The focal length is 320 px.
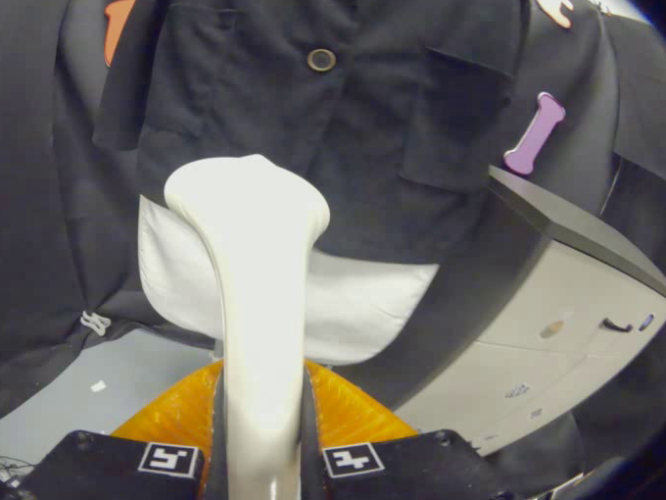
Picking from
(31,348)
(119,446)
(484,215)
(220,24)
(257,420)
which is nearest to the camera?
(119,446)

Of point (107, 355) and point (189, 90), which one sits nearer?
point (189, 90)

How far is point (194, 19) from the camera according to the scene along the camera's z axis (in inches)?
8.04

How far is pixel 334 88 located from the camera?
0.246 metres

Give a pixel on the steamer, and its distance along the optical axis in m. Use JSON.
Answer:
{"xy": [252, 302], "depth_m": 0.123}

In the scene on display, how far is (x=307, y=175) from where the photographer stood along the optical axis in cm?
28.5

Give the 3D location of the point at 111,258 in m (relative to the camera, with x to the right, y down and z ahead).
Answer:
(-0.886, 0.042, 1.072)

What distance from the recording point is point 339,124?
26.7 centimetres

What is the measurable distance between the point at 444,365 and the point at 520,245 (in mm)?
191

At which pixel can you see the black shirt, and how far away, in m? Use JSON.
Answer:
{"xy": [319, 76], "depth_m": 0.242}

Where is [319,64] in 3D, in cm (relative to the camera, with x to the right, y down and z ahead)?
(-0.3, -18.5, 23.7)

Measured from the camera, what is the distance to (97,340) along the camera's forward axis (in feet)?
3.522

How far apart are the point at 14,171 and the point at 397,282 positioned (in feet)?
3.335

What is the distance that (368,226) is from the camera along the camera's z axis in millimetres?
317

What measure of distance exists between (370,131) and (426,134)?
0.054 m

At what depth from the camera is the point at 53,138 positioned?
2.050 ft

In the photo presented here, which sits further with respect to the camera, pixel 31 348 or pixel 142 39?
pixel 31 348

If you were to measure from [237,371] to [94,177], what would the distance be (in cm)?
110.4

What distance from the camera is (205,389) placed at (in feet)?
0.349
